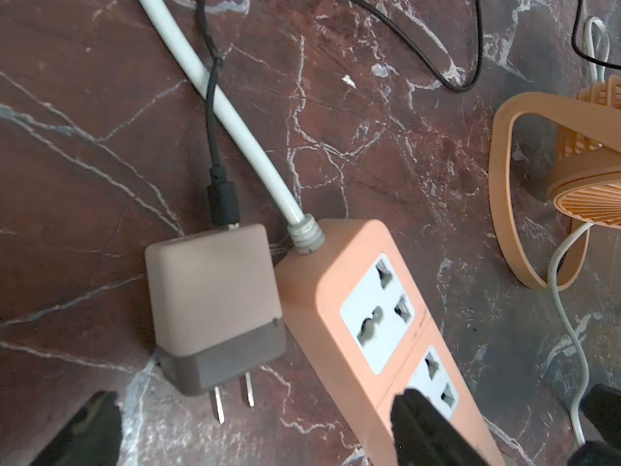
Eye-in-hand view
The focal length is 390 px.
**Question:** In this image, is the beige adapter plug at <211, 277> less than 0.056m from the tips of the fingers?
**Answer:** yes

